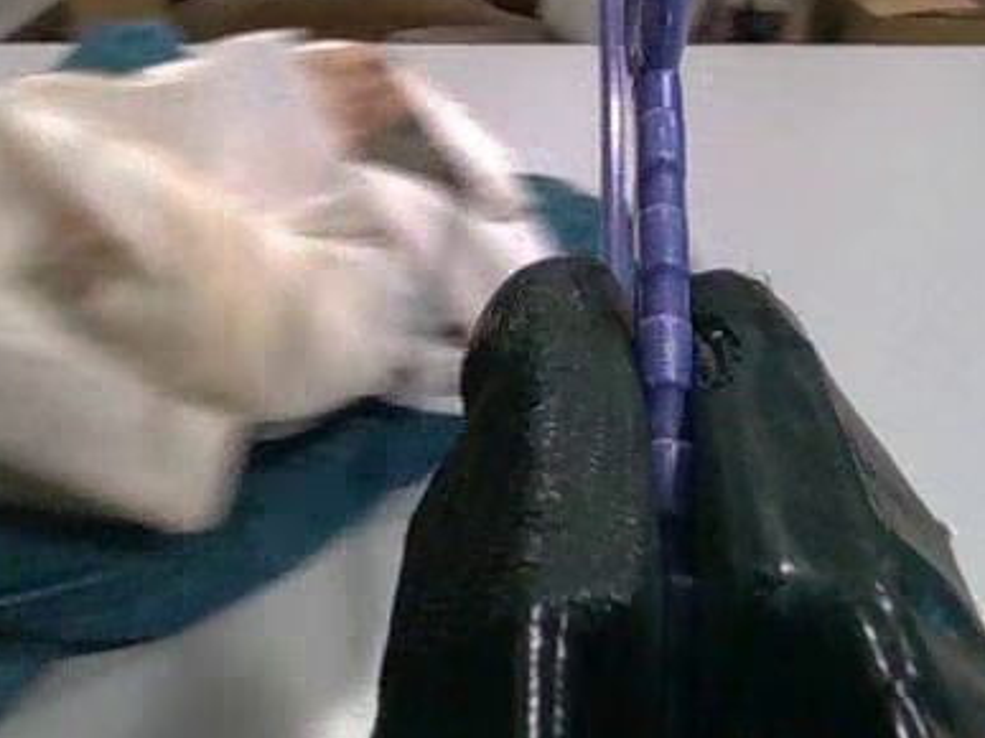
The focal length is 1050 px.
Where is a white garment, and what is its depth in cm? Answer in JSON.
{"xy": [123, 268], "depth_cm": 21.1}
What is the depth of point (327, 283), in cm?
24.8
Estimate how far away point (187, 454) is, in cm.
22.3
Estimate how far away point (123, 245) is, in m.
0.210
